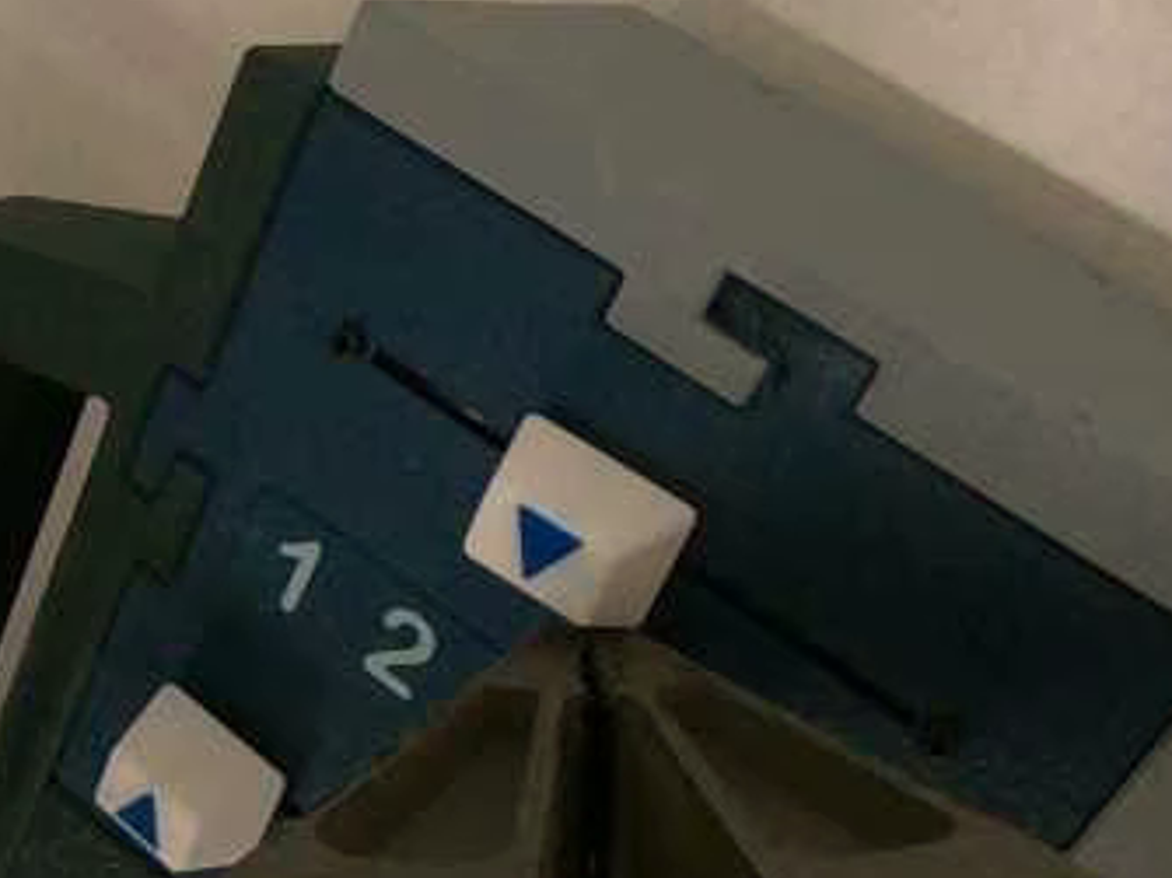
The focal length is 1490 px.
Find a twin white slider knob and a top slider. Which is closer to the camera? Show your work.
Twin white slider knob: pixel (187, 781), depth ≈ 17.3 cm
Top slider: pixel (579, 529), depth ≈ 14.1 cm
Compare the depths: 14.1 < 17.3
Closer: top slider
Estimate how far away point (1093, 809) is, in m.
0.136
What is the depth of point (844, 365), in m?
0.137
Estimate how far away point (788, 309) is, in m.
0.138
